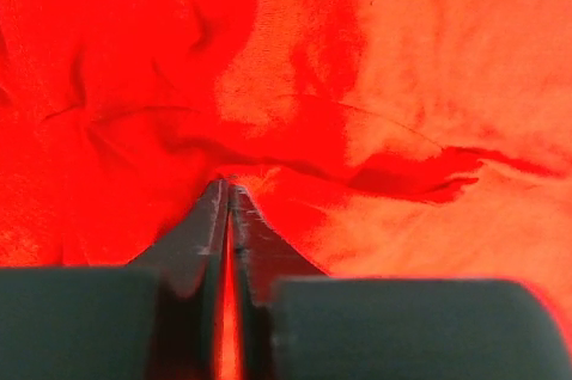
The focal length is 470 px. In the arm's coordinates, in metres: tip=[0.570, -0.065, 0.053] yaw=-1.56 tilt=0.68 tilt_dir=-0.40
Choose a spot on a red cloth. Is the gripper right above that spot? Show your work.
Red cloth: pixel (80, 46)
Going straight down, the gripper lands at: (209, 171)
Offset right in the picture ≈ -0.043 m
Offset up in the picture ≈ 0.046 m
Picture right, in the arm's axes = (cos(yaw), sin(yaw)) = (cos(-1.56), sin(-1.56)) = (0.011, -1.000)
Picture up, in the arm's axes = (-sin(yaw), cos(yaw)) = (1.000, 0.011)
Move = offset right × picture right + offset up × picture up = -0.043 × (0.011, -1.000) + 0.046 × (1.000, 0.011) = (0.046, 0.044) m
Target = tip + move = (0.570, -0.065) + (0.046, 0.044) = (0.616, -0.021) m
Length of the move = √(0.046² + 0.044²) = 0.064 m
Lined up (within 0.02 m)? 0.064 ≥ 0.02, so no
